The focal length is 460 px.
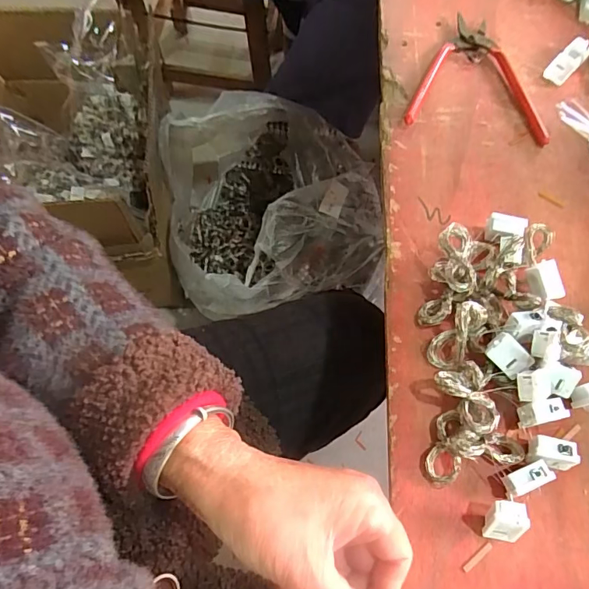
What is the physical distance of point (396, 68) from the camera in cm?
43.1

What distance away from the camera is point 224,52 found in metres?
1.280

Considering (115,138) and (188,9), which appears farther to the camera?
(188,9)

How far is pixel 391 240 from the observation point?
0.345 meters

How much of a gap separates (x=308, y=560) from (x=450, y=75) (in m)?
0.413

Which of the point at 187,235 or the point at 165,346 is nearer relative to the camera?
the point at 165,346

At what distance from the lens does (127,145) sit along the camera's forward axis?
2.798ft

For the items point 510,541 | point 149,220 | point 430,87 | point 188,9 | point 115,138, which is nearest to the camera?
point 510,541

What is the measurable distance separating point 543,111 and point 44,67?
0.876 meters

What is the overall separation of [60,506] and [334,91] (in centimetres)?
86.8

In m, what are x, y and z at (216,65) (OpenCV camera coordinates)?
(-0.183, -0.565, 1.283)

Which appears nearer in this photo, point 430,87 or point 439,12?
point 430,87

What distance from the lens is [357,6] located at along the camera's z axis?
31.20 inches

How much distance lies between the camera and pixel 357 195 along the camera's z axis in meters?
0.795

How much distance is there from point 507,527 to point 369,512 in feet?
0.275

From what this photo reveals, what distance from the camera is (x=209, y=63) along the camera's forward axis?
1294 millimetres

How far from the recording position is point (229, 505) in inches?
8.11

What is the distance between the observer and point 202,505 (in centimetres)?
21.3

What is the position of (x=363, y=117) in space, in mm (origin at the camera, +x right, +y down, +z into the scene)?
(142, -339, 941)

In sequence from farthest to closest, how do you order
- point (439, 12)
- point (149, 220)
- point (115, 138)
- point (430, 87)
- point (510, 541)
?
1. point (115, 138)
2. point (149, 220)
3. point (439, 12)
4. point (430, 87)
5. point (510, 541)

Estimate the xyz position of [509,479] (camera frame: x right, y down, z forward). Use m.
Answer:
(0.126, 0.108, 0.243)

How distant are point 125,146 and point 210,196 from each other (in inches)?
6.35

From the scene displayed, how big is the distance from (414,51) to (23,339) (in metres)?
0.395
